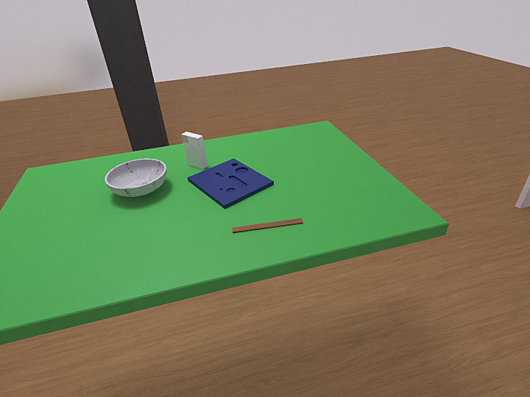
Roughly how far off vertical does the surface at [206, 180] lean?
90 deg
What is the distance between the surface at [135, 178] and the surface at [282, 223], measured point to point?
371 mm
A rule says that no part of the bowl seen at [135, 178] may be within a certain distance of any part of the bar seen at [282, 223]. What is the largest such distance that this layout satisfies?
200 mm
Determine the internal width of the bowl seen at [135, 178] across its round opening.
118 mm
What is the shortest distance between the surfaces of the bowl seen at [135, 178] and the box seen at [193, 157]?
71 mm
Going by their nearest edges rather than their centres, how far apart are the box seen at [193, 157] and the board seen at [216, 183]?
22 mm
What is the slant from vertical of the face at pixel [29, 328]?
1 deg
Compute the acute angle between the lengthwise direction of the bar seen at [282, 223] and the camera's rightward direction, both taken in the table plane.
9 deg
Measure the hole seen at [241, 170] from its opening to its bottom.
5 mm
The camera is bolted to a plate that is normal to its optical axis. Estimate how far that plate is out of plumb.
35 deg
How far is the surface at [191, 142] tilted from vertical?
0 deg
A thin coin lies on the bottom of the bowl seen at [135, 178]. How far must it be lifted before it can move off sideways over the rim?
36 mm
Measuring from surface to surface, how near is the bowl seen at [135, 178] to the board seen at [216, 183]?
45 mm
